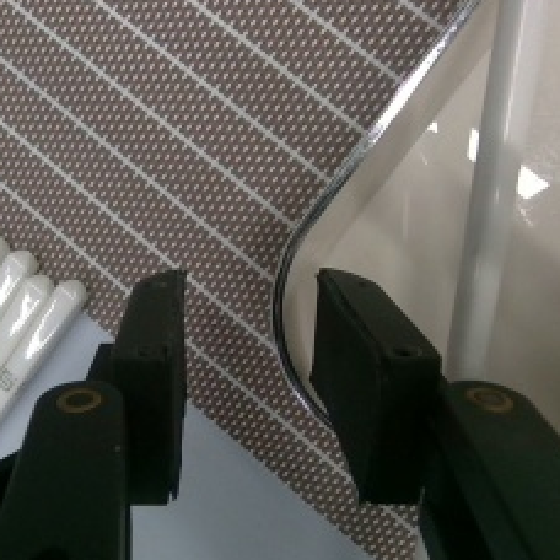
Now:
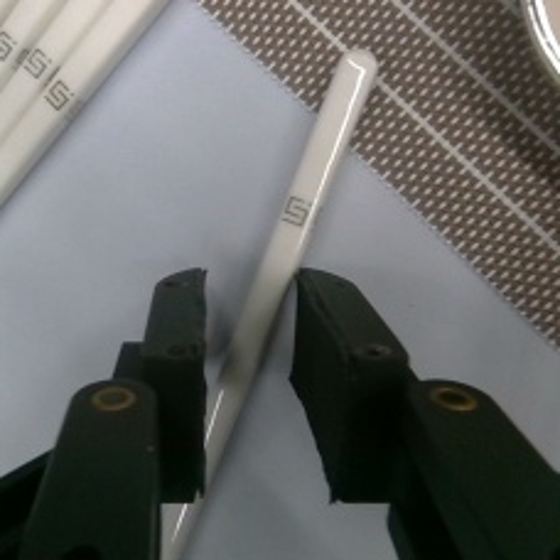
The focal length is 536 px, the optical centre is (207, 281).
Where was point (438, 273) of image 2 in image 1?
[275, 504]
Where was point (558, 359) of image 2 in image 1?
out of view
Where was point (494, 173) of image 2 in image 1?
[308, 431]
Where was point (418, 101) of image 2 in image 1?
[244, 378]
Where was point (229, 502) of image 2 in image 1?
out of view
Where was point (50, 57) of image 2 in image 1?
out of view
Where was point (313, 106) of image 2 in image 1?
hidden
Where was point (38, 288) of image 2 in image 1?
out of view
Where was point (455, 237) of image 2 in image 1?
[284, 478]
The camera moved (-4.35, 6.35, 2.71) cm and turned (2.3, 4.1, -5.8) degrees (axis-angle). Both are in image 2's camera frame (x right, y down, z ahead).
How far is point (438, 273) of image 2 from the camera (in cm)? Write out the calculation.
In image 1: (275, 504)
Lens distortion: small
Without the rotation = (275, 504) rotated by (-2.3, -4.1, 5.8) degrees = (213, 532)
Shift in y = 532 - 273 = 259 px
Pixels from centre = 532 - 281 = 251 px
Depth = (focal length × move down - pixels from centre × move ahead) / shift = (536 × 6.35 - 251 × 2.71) / 259 = (3403.6 - 680.21) / 259 = 2723.39 / 259 = 10.5 cm
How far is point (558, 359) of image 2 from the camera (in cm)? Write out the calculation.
In image 1: out of view, so can't triangulate
Depth ≈ 10.2 cm
